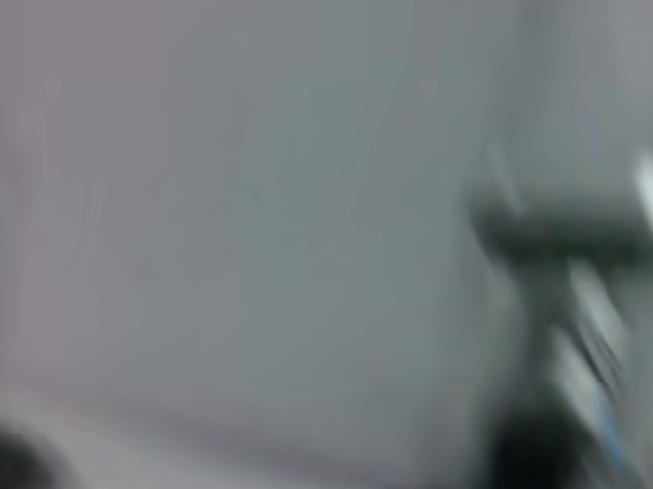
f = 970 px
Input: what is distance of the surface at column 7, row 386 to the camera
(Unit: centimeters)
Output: It's roughly 88.9 centimeters from the lens.
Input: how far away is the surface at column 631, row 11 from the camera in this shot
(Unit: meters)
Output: Maybe 0.792 meters.
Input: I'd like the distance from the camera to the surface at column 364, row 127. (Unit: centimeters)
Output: The camera is 82.5 centimeters from the surface at column 364, row 127.
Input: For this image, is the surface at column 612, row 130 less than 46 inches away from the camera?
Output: Yes.
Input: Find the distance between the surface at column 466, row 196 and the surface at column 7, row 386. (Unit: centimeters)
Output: It comes to 44.7 centimeters.
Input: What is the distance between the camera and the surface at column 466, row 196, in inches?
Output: Its depth is about 32.6 inches.
